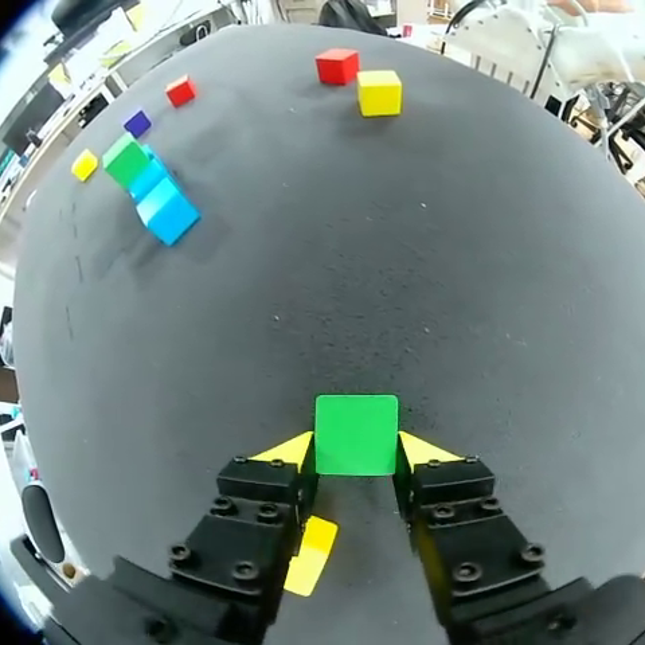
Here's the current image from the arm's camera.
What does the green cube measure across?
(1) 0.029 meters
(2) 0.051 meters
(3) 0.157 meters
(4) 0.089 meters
1
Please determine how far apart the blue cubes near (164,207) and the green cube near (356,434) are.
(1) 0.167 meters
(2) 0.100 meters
1
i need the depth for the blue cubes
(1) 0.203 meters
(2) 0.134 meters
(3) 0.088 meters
2
